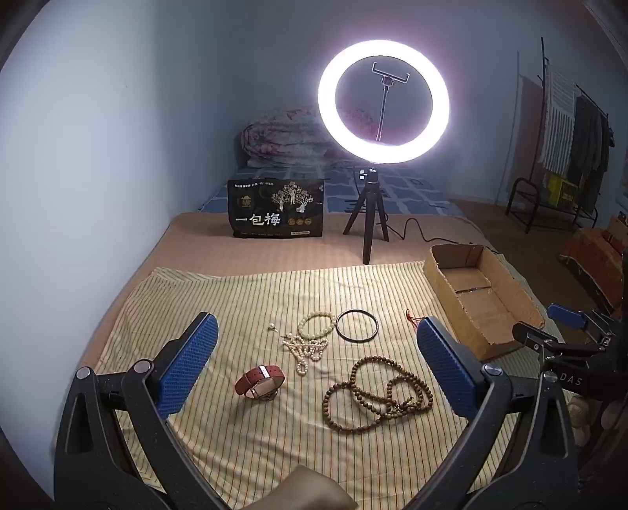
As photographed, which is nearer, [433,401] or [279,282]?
[433,401]

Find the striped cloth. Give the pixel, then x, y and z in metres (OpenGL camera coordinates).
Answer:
(220, 297), at (-0.175, -0.095, -0.420)

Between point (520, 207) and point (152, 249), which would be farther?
point (520, 207)

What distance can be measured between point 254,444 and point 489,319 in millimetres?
442

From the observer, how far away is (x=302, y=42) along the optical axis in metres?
1.123

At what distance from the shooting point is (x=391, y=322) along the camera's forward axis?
380 mm

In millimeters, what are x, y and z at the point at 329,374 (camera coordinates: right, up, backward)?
(21, -177, -303)

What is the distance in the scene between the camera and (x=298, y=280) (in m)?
0.471

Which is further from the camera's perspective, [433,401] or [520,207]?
[520,207]

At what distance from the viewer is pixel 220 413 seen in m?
0.244

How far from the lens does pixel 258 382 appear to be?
0.246 meters

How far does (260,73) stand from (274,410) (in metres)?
1.664

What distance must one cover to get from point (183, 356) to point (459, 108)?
2108 mm

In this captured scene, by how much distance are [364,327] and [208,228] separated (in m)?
0.496

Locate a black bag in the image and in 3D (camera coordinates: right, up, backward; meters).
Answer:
(275, 207), at (-0.093, 0.095, -0.574)

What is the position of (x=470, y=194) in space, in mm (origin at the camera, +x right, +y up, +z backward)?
(1394, 470, -1809)

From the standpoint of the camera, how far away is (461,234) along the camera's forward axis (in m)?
0.647

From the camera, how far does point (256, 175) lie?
110.8 cm

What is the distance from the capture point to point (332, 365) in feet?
1.036
